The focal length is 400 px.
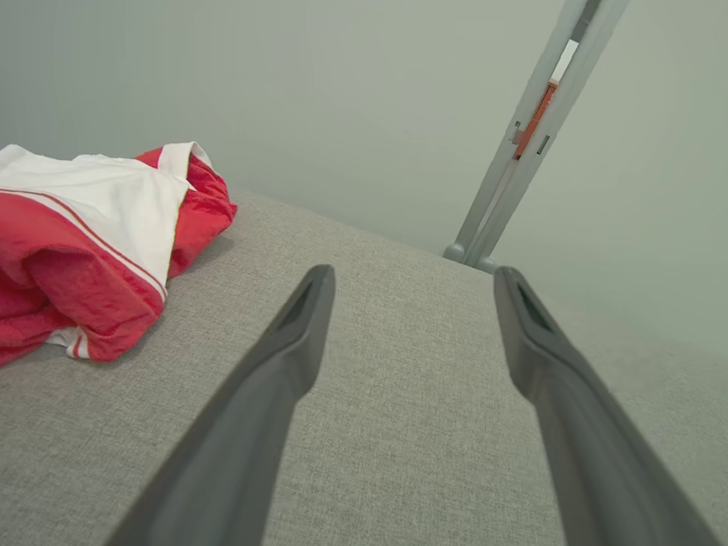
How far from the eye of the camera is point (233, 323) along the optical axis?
0.299m

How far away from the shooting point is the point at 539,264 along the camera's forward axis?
78.1 centimetres

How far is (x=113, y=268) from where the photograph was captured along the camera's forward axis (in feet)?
0.811

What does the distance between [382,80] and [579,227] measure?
458mm

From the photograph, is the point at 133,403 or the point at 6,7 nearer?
the point at 133,403

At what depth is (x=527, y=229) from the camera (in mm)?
745

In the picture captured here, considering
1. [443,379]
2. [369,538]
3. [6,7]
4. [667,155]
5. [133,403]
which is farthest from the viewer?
[6,7]

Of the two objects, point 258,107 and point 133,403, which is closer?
point 133,403

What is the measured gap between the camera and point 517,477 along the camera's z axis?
254 millimetres

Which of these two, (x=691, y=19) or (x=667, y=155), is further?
(x=667, y=155)

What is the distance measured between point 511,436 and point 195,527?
0.270 m

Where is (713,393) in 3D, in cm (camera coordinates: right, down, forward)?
(38.7, 13.5, 39.8)

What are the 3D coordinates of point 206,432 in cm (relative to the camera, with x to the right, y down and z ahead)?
(-2.4, 2.5, 6.5)

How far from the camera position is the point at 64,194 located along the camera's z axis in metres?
0.267

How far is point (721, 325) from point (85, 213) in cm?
110.2

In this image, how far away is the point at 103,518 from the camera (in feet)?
0.630

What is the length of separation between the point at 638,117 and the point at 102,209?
0.743 m

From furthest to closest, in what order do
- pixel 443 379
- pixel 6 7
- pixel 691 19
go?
pixel 6 7 → pixel 691 19 → pixel 443 379

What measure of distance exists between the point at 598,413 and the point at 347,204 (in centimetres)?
74.9

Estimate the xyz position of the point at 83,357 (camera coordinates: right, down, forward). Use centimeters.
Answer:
(-16.4, 4.9, 24.5)

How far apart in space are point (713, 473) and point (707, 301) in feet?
2.110

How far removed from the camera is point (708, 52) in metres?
0.534

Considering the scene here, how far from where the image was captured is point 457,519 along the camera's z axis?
22.5 centimetres
